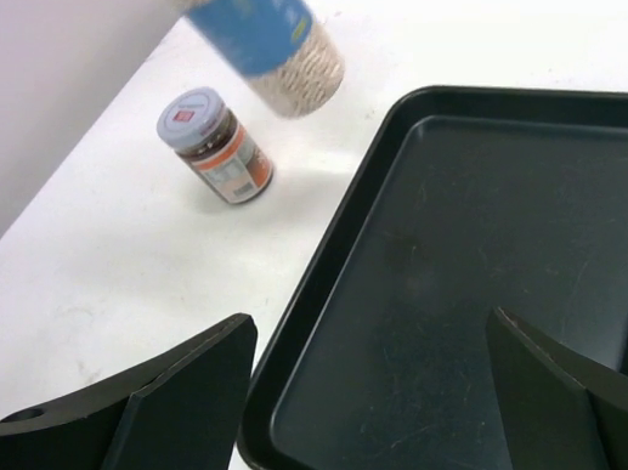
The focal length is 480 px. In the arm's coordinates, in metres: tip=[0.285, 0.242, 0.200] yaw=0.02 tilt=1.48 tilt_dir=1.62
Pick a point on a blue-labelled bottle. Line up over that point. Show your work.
Blue-labelled bottle: at (256, 20)
Going straight down, the gripper lands at: (474, 449)
Offset right in the image ≈ -0.058 m
Offset up in the image ≈ 0.178 m
Image right, in the arm's axes = (cos(yaw), sin(yaw)) = (cos(0.02), sin(0.02)) = (1.000, 0.020)
Image up, in the arm's axes = (-sin(yaw), cos(yaw)) = (-0.020, 1.000)
Move = offset right × image right + offset up × image up = -0.058 × (1.000, 0.020) + 0.178 × (-0.020, 1.000) = (-0.062, 0.177) m
Goal = tip + move = (0.285, 0.242) + (-0.062, 0.177) = (0.223, 0.419) m
Length of the move = √((-0.062)² + 0.177²) = 0.188 m
Already lined up (within 0.02 m)? 0.188 ≥ 0.02, so no
